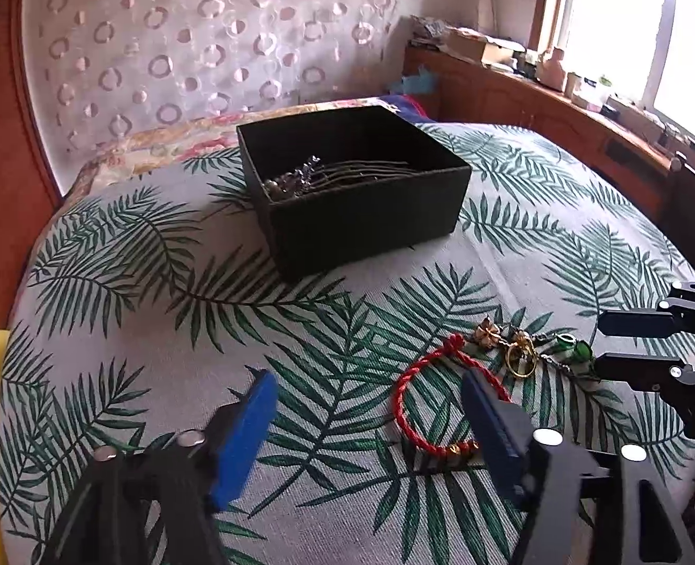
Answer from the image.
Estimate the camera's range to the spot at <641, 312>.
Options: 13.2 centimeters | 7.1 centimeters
13.2 centimeters

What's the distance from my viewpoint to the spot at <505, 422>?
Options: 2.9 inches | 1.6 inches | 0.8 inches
2.9 inches

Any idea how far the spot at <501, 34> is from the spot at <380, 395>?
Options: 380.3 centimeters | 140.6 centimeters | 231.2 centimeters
231.2 centimeters

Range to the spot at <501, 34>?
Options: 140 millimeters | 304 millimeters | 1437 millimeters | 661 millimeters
1437 millimeters

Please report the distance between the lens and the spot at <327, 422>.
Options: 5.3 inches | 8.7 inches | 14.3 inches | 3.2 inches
5.3 inches

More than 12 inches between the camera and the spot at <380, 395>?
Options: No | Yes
No

